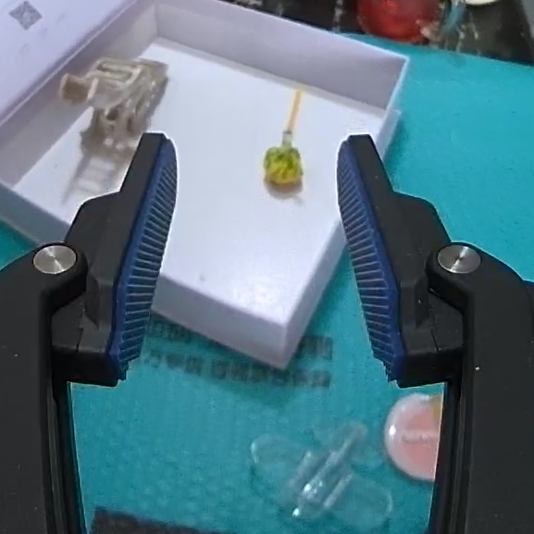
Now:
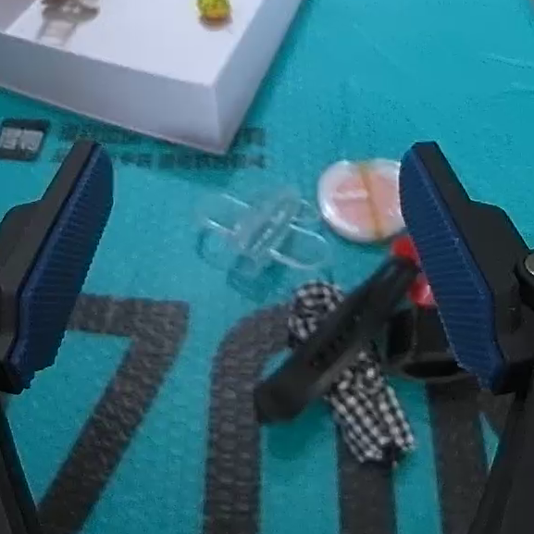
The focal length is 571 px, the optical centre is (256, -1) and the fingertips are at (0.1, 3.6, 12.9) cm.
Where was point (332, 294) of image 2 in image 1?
out of view
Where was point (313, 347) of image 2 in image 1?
out of view
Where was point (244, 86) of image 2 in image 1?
[313, 281]
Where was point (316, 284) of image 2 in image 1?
out of view
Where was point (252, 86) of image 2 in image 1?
[321, 281]
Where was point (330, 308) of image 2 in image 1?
out of view
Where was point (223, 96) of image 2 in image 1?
[288, 292]
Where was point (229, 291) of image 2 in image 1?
[280, 529]
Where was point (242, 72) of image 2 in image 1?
[310, 262]
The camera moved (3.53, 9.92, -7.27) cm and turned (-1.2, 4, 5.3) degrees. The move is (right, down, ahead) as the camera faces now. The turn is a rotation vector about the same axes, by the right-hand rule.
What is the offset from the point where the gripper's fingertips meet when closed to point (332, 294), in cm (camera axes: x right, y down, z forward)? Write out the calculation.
In image 1: out of view, so can't triangulate
Depth ~ 23.6 cm
Right of the camera ~ 3.5 cm
Down from the camera ~ 13.6 cm
From the fingertips = (right, down, depth) - fingertips = (3.5, 13.6, 23.6) - (0.1, 3.6, 12.9) = (3.4, 10.0, 10.7) cm
Between the fingers? no
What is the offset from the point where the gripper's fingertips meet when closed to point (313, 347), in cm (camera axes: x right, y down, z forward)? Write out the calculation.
In image 1: out of view, so can't triangulate
Depth ~ 20.8 cm
Right of the camera ~ 2.4 cm
Down from the camera ~ 14.7 cm
From the fingertips = (right, down, depth) - fingertips = (2.4, 14.7, 20.8) - (0.1, 3.6, 12.9) = (2.3, 11.1, 7.9) cm
Between the fingers? no
